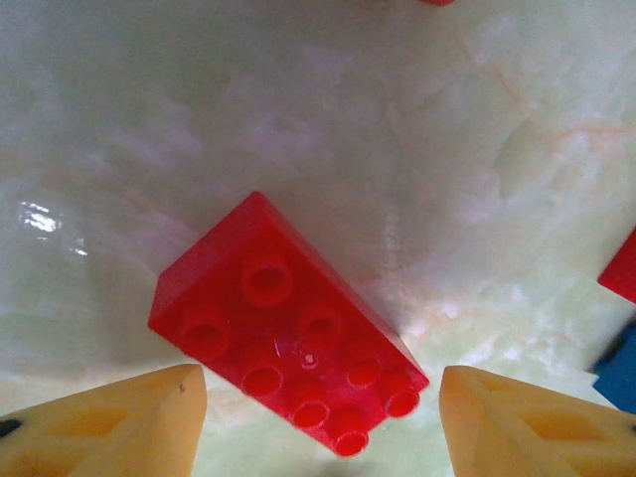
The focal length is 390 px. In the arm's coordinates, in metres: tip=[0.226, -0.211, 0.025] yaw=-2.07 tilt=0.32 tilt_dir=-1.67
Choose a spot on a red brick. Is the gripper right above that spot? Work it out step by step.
Red brick: pixel (283, 323)
Going straight down, the gripper lands at: (322, 360)
Gap right in the picture ~ -0.010 m
Gap up in the picture ~ 0.016 m
Picture right, in the arm's axes = (cos(yaw), sin(yaw)) = (cos(-2.07), sin(-2.07)) = (-0.479, -0.878)
Picture up, in the arm's axes = (-sin(yaw), cos(yaw)) = (0.878, -0.479)
Move = gap right * picture right + gap up * picture up = -0.010 * (-0.479, -0.878) + 0.016 * (0.878, -0.479) = (0.019, 0.001) m
Target = tip + move = (0.226, -0.211) + (0.019, 0.001) = (0.245, -0.210) m
Length of the move = sqrt(0.019**2 + 0.001**2) = 0.019 m
Lined up (within 0.02 m)? 0.019 < 0.02, so yes
